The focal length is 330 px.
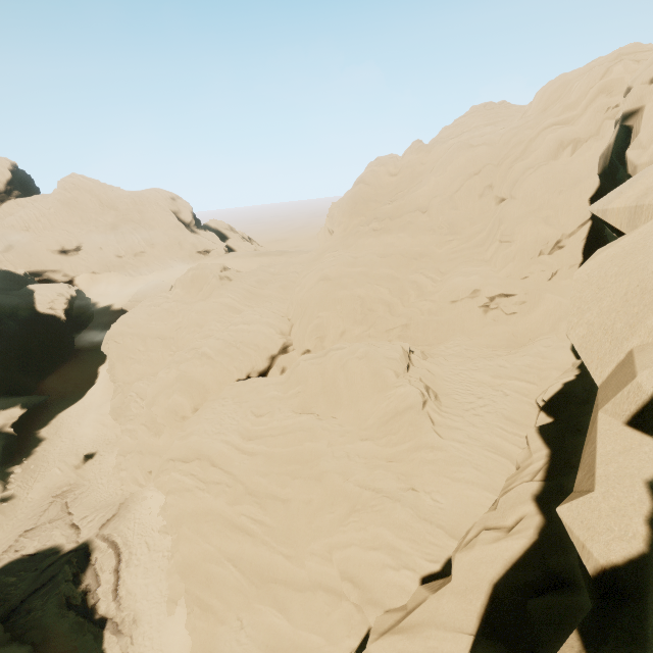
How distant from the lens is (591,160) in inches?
704

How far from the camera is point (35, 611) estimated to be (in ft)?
70.3

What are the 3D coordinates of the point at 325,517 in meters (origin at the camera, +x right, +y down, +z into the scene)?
(-0.02, 8.47, 14.45)

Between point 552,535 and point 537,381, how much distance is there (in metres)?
13.2

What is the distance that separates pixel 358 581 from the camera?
1198cm

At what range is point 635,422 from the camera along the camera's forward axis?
2.20m

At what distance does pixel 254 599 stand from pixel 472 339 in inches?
740

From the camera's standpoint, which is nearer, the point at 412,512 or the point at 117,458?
the point at 412,512

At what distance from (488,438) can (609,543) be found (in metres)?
13.4

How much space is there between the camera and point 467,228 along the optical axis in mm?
23750

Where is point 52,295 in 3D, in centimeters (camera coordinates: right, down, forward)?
(-4253, -483, 5069)

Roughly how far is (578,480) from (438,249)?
23.8m

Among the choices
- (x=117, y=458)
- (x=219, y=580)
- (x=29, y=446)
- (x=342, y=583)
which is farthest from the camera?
(x=29, y=446)

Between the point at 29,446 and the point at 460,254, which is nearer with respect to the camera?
the point at 460,254

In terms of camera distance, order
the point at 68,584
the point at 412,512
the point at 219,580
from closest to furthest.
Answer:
the point at 412,512 < the point at 219,580 < the point at 68,584

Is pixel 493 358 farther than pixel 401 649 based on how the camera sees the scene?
Yes

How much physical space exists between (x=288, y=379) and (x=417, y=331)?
31.7 feet

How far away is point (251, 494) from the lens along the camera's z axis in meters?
17.4

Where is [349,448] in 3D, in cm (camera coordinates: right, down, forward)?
(112, 597, 1598)

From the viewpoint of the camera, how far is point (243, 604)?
15812mm

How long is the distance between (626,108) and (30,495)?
48229mm

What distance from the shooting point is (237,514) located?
56.8 feet

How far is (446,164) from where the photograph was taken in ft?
80.6
